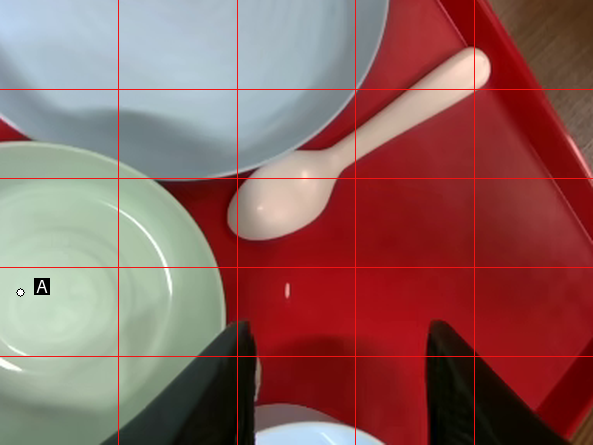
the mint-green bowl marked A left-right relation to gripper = left
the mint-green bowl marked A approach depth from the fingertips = 0.081 m
